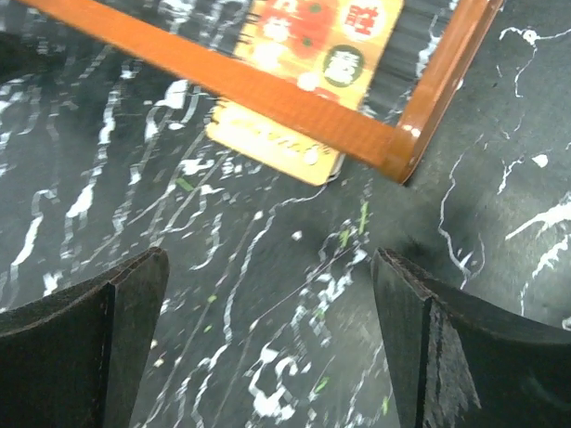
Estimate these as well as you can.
How far is the fingertip position from the yellow card at (317, 47), in cm? Return JSON.
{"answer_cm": 12.2}
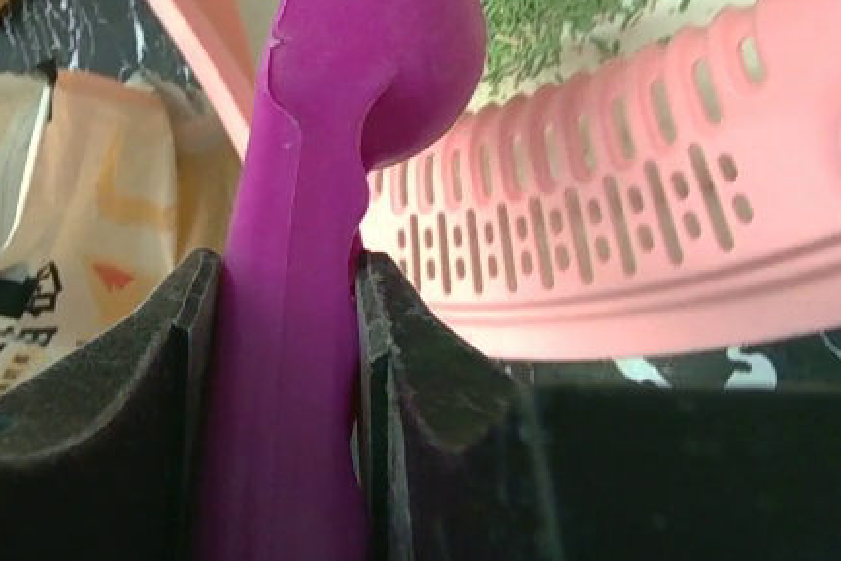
How far is the fingertip position from the purple scoop at (373, 26), in cm? Return JSON.
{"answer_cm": 5.3}
